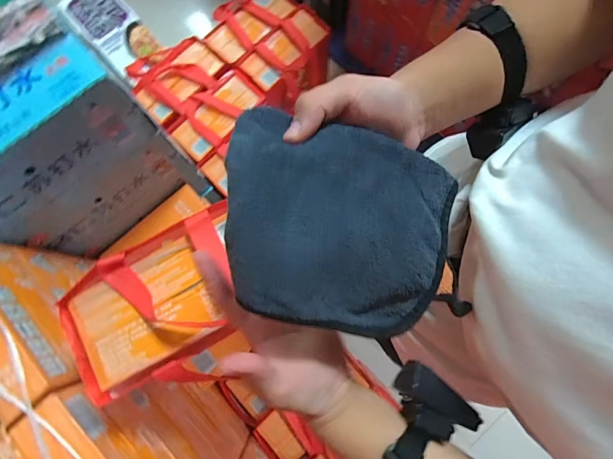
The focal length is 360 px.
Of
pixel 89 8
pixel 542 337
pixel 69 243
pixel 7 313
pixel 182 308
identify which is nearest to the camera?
pixel 542 337

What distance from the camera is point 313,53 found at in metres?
1.058

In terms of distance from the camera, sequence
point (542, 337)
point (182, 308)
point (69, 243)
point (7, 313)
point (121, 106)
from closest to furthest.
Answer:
1. point (542, 337)
2. point (182, 308)
3. point (7, 313)
4. point (121, 106)
5. point (69, 243)

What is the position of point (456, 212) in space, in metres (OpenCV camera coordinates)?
(0.150, -0.017, 0.359)

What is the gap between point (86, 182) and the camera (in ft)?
2.086

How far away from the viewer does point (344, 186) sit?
24.4 cm

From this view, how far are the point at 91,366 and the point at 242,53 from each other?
94.9 cm

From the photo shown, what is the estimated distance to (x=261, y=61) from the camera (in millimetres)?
1046

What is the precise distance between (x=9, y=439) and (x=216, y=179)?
0.704 metres

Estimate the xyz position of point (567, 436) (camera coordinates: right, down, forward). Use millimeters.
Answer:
(153, 122, 210)

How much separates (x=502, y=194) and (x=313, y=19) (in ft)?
3.299

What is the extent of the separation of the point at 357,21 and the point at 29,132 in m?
1.187

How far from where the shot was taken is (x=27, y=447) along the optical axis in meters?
0.442

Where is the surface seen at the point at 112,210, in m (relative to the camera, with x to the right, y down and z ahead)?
(-0.413, -0.040, 0.764)

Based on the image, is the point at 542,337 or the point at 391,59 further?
the point at 391,59

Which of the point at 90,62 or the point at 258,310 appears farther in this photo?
the point at 90,62

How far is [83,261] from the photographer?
755 mm

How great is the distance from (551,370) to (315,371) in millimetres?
163

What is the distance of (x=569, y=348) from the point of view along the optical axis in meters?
0.204

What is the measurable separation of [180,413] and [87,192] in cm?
44.5

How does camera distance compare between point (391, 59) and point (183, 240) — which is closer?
point (183, 240)

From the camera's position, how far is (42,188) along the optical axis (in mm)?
565

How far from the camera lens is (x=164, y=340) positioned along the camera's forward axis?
0.425 metres
